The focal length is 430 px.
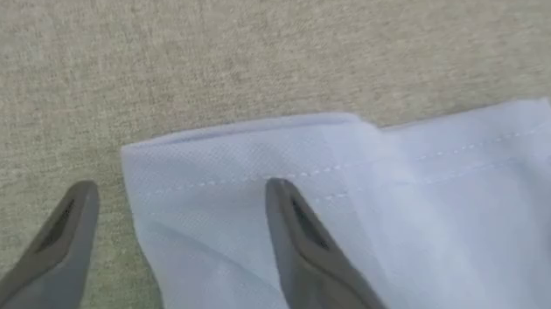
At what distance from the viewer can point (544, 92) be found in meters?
0.147

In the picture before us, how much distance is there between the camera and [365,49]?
0.441ft

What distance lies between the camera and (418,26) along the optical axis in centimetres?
14.1

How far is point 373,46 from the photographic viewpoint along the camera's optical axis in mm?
135

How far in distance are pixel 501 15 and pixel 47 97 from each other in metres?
0.138

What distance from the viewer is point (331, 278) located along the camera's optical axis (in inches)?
3.11

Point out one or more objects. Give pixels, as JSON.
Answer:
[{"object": "sleeve", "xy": [395, 212]}]

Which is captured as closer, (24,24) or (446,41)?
(24,24)

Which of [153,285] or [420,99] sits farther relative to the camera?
[420,99]

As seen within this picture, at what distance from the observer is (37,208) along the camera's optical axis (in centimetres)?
10.1

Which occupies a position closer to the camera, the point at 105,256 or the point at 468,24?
the point at 105,256

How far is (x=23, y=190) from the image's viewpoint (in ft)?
0.332

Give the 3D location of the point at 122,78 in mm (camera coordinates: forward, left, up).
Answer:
(114, 42, 22)

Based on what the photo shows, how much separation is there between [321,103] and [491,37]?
0.190 feet

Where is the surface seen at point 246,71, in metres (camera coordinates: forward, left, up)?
(0.123, 0.008, 0.024)

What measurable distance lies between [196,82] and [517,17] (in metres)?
0.102

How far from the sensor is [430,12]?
0.469 ft

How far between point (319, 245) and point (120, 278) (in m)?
0.053
